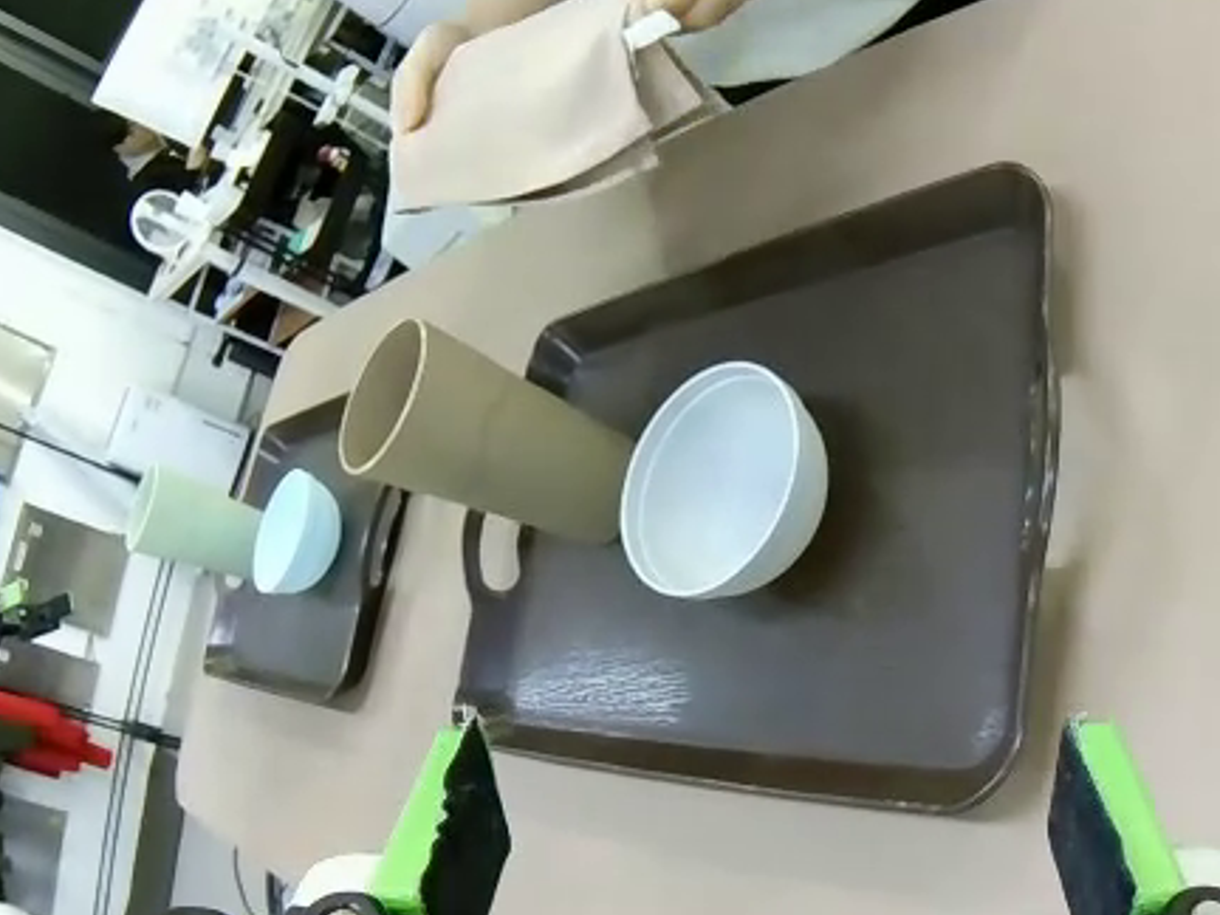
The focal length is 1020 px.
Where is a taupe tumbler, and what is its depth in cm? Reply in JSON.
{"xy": [439, 425], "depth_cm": 48.2}
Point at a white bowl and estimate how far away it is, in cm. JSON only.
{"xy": [727, 487], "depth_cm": 51.7}
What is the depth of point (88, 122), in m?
3.550
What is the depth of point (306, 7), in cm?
288.9
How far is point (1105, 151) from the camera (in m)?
0.449
